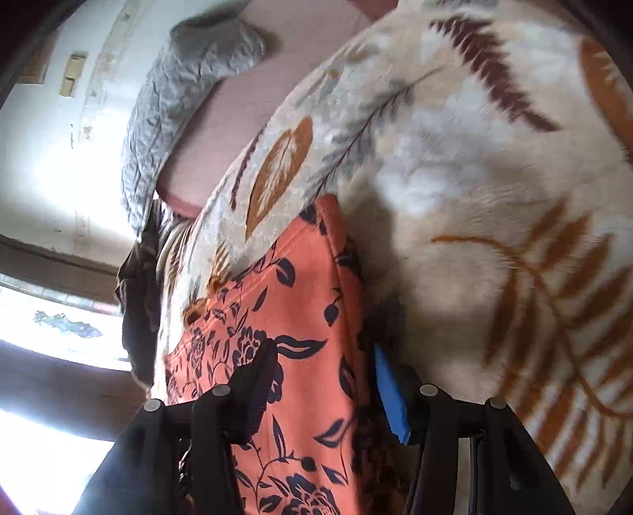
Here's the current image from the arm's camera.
Distance between pixel (452, 115) and pixel (292, 313) please
A) 3.9 inches
B) 2.2 inches
C) 1.3 inches
D) 7.0 inches
D) 7.0 inches

Distance between pixel (406, 273) and pixel (245, 300) please
A) 11.5 inches
B) 5.8 inches
B) 5.8 inches

Distance between pixel (295, 340) and pixel (254, 256) please
A) 9.3 inches
B) 6.2 inches
C) 4.1 inches
B) 6.2 inches

Please report the distance between the lens and pixel (452, 115).
A) 4.7 inches
B) 2.8 inches
A) 4.7 inches

